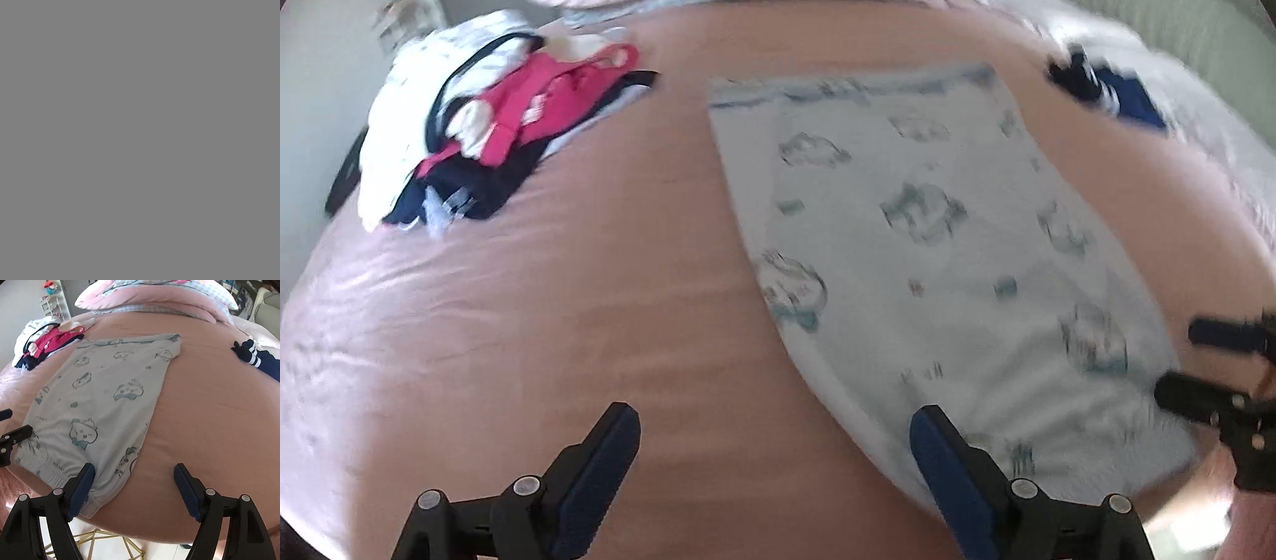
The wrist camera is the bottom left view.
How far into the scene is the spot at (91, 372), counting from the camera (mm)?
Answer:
216 mm.
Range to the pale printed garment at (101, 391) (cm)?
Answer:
18.3 cm.
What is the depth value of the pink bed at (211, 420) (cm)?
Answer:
15.5 cm.
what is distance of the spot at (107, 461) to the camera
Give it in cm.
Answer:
12.0 cm.
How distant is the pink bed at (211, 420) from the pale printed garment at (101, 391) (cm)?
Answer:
15.6 cm.
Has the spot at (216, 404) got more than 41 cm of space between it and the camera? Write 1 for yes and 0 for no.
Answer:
0
